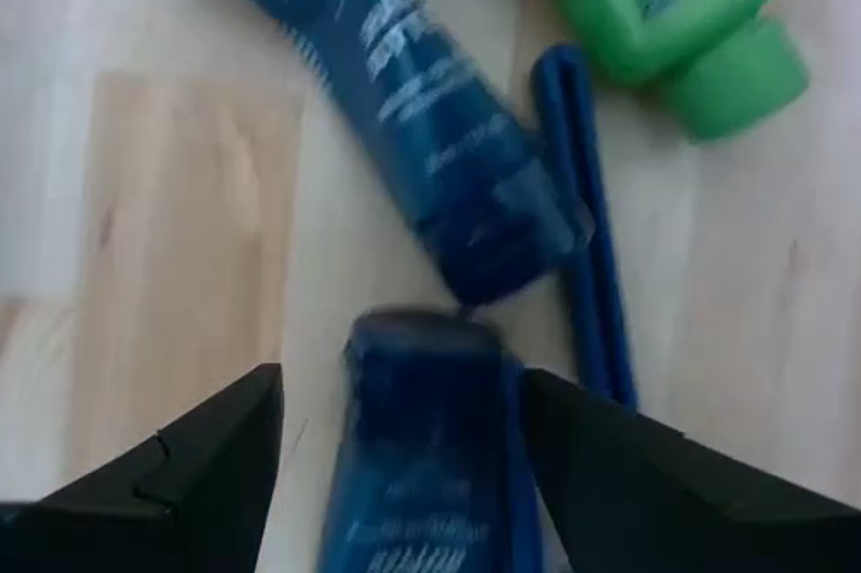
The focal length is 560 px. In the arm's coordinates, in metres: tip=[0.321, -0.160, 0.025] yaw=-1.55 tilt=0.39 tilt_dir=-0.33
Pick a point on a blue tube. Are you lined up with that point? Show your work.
Blue tube: at (426, 460)
Where the gripper would land: (403, 389)
Error right in the picture ≈ 0.002 m
Error up in the picture ≈ -0.012 m
Picture right, in the arm's axes = (cos(yaw), sin(yaw)) = (cos(-1.55), sin(-1.55)) = (0.021, -1.000)
Picture up, in the arm's axes = (-sin(yaw), cos(yaw)) = (1.000, 0.021)
Move = error right * picture right + error up * picture up = 0.002 * (0.021, -1.000) + (-0.012) * (1.000, 0.021) = (-0.012, -0.002) m
Target = tip + move = (0.321, -0.160) + (-0.012, -0.002) = (0.309, -0.162) m
Length of the move = sqrt((-0.012)^2 + (-0.002)^2) = 0.012 m
Lined up (within 0.02 m)? 0.012 < 0.02, so yes
